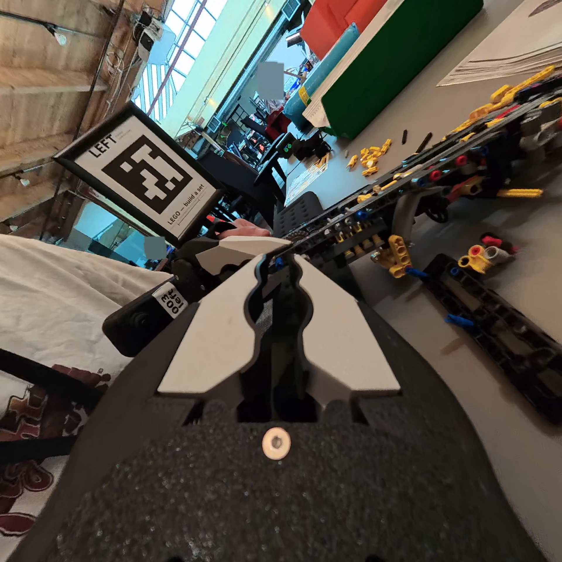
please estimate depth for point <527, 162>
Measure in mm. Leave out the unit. 171
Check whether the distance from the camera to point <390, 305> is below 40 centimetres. yes
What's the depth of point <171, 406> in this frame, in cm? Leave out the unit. 6.0
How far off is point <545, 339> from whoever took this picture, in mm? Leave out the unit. 105
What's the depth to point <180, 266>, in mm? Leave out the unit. 244
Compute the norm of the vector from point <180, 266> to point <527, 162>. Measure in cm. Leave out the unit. 30.0
